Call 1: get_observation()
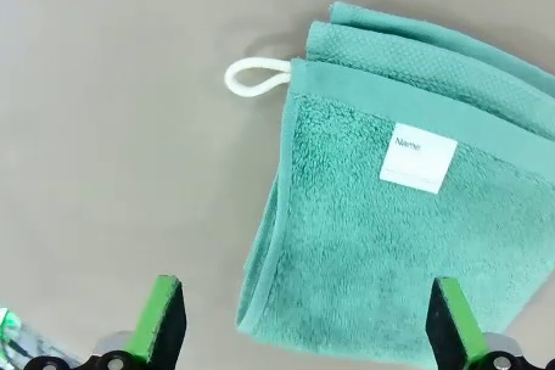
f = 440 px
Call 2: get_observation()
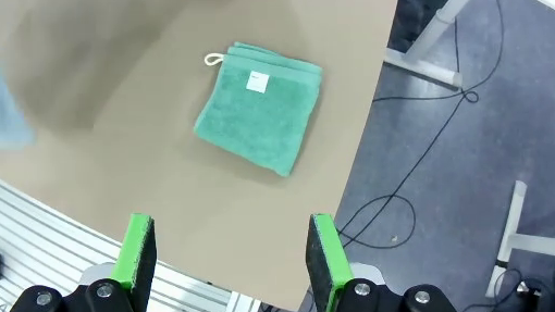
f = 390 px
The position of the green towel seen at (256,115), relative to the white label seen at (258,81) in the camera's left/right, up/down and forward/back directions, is 0.5 centimetres left, 5.7 centimetres down and 1.7 centimetres back.
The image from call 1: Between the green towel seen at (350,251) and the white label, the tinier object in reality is the white label.
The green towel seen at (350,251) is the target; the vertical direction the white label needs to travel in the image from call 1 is down.
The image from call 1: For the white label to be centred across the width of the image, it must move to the left.
